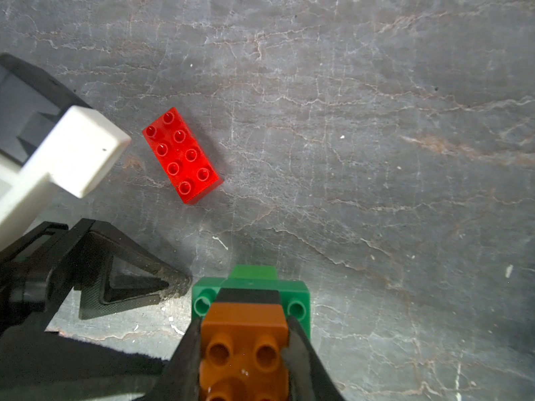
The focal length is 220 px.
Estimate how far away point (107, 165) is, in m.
0.097
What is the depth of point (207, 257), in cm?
18.2
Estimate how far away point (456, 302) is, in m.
0.160
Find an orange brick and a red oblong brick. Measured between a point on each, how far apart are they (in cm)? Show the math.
Orange brick: at (243, 343), depth ≈ 8.1 cm
Red oblong brick: at (181, 156), depth ≈ 16.9 cm
Difference in the image plane ≈ 9.2 cm
Depth difference = 16.9 - 8.1 = 8.8 cm
Total distance = √(difference in the image plane² + depth difference²) = √(9.2² + 8.8²) = 12.7 cm
